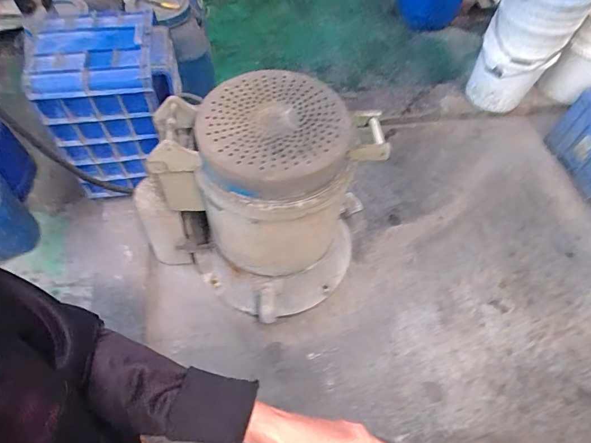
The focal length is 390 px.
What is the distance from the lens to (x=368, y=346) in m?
1.433

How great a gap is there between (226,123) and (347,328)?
87.4cm

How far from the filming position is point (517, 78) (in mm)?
1840

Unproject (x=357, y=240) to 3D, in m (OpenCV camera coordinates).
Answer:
(0.260, 0.080, 1.681)

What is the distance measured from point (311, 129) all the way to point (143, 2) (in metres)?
1.277

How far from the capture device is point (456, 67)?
2598 millimetres

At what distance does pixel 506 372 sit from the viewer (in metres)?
1.403

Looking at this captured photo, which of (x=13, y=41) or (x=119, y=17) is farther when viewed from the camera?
(x=13, y=41)

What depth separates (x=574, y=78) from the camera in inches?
74.64

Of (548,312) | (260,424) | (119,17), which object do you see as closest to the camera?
(260,424)

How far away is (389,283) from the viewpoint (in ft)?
5.139

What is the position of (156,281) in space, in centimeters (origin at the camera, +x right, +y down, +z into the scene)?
(-54.9, 23.8, 151.2)

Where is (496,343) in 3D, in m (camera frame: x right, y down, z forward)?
(0.728, 0.442, 1.462)

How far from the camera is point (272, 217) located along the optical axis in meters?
1.019

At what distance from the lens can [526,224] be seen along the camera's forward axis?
173.8 cm

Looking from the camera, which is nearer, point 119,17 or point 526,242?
point 119,17

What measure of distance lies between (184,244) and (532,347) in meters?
1.313

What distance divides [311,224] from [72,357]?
89.4 centimetres

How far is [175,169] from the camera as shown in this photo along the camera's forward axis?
1.046 metres

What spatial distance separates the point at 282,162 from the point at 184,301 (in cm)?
79.2

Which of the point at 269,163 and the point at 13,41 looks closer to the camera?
the point at 269,163

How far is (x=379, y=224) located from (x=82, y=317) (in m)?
1.503

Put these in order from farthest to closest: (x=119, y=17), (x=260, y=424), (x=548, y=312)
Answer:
(x=548, y=312) > (x=119, y=17) > (x=260, y=424)
